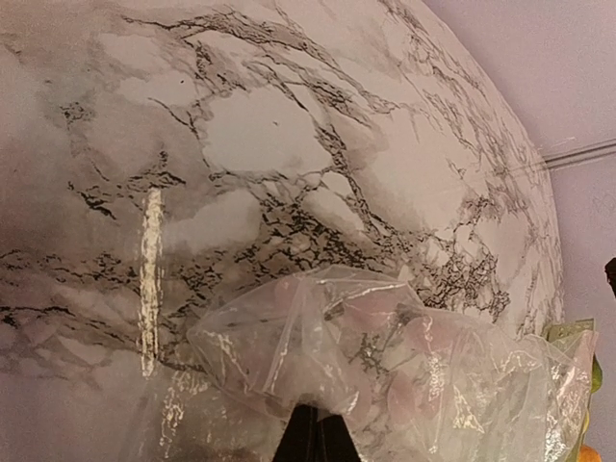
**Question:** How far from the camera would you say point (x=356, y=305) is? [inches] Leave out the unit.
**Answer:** 5.1

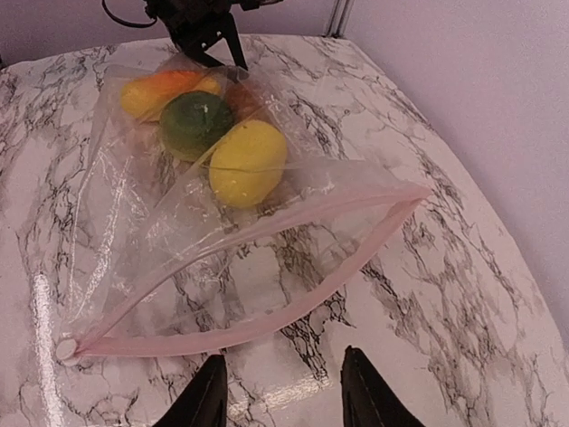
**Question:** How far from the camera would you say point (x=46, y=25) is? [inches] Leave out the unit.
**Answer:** 15.1

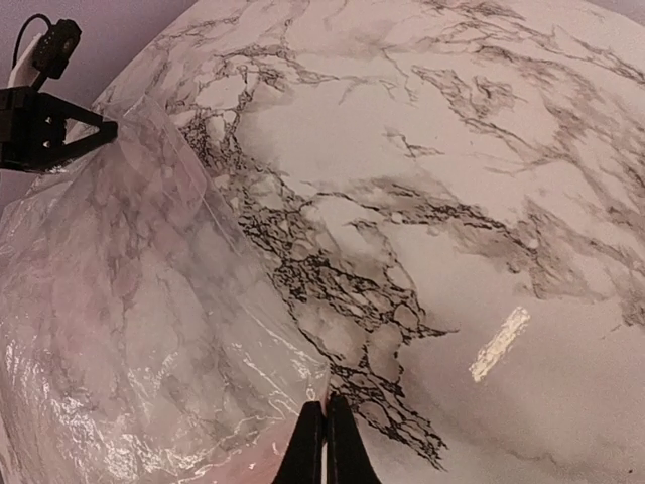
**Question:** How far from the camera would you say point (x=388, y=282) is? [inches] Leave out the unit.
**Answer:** 6.0

